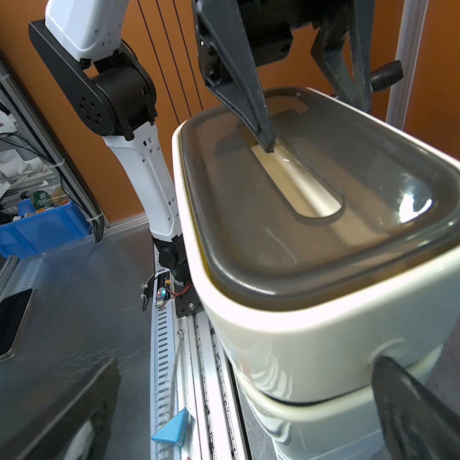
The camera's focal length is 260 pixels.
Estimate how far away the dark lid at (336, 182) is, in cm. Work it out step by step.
True size ≈ 10.3 cm
Opposite edges: (195, 228), (430, 153)
Size in the image = √((430 - 195)² + (228 - 153)²) = 247 px
Distance = focal length × true size / size in the image = 260 × 10.3 / 247 = 10.8 cm
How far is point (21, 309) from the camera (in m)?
0.600
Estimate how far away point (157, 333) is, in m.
0.510
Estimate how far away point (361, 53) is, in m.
0.155
